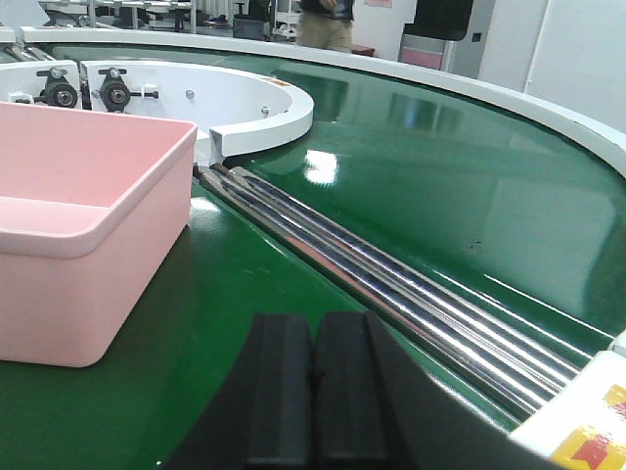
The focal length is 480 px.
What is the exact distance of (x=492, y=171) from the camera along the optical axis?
73.4cm

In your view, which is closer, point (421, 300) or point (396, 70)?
point (421, 300)

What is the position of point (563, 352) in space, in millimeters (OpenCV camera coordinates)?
(193, 102, 372)

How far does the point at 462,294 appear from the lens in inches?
16.90

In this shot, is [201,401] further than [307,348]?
Yes

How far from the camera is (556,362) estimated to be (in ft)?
1.188

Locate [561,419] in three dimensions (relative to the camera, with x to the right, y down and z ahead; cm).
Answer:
(14.3, 11.5, 27.8)

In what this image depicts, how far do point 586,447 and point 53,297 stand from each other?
0.301 meters

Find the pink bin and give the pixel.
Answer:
(83, 230)

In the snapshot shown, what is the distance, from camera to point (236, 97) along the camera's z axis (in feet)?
3.452

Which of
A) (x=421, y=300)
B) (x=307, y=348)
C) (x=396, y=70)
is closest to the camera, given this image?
(x=307, y=348)

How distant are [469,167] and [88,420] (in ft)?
2.046

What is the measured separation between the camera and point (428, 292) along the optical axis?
0.428 m

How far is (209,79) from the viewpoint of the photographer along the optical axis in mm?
1065

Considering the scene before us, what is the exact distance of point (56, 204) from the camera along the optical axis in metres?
0.488

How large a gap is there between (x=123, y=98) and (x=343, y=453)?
3.552 ft

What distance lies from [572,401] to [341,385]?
0.264 m

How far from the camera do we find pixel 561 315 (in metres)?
0.413
